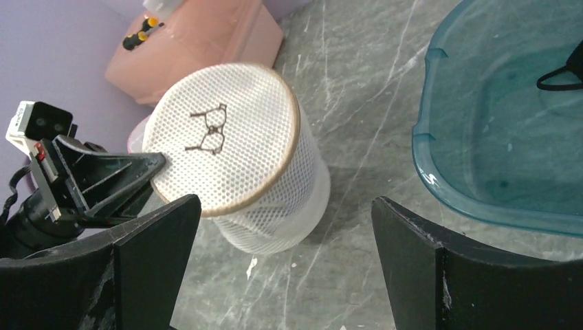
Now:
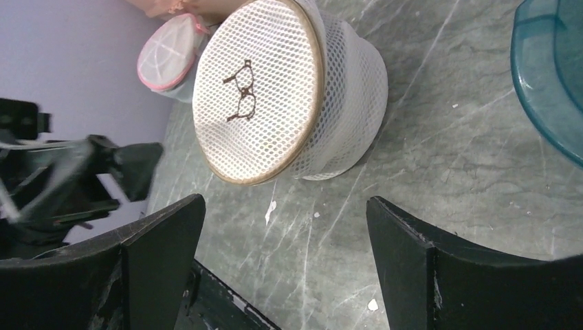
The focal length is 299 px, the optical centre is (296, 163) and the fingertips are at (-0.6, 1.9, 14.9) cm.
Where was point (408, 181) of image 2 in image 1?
[362, 232]
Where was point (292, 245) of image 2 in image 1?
[272, 293]
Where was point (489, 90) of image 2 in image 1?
[408, 171]
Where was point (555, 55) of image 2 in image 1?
[431, 153]
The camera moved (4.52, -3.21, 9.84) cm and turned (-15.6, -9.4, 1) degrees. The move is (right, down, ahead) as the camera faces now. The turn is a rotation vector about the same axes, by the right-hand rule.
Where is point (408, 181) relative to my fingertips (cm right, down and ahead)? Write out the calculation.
Same point in image 1: (362, 232)
Lens distortion: small
With the camera's turn undone = (362, 232) rotated by (15.6, 9.4, -1) degrees = (414, 149)
Shift in y = 149 - 181 = -32 px
Pixels from centre = 149 - 163 = -14 px
Depth = (focal length * move down - pixels from centre * move ahead) / shift = (299 * (-3.21) - (-14) * 9.84) / (-32) = (-959.79 - (-137.76)) / (-32) = -822.03 / (-32) = 25.7 cm
Right of the camera = (x - centre x) * depth / focal length = (408 - 296) * 25.7 / 299 = 9.6 cm
Down from the camera = (y - centre y) * depth / focal length = (181 - 163) * 25.7 / 299 = 1.5 cm
From the fingertips = (right, down, depth) - fingertips = (9.6, 1.5, 25.7) - (-0.6, 1.9, 14.9) = (10.2, -0.4, 10.8) cm
Is that point where the fingertips would close? no
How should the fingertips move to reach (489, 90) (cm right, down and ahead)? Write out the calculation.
Same point in image 1: (408, 171)
Lens distortion: small, but the shift is too small to rely on once the turn is undone
Estimated depth: about 22.5 cm
Right of the camera = (x - centre x) * depth / focal length = (489 - 296) * 22.5 / 299 = 14.5 cm
Down from the camera = (y - centre y) * depth / focal length = (90 - 163) * 22.5 / 299 = -5.5 cm
From the fingertips = (right, down, depth) - fingertips = (14.5, -5.5, 22.5) - (-0.6, 1.9, 14.9) = (15.1, -7.4, 7.6) cm
Is that point where the fingertips would close? no
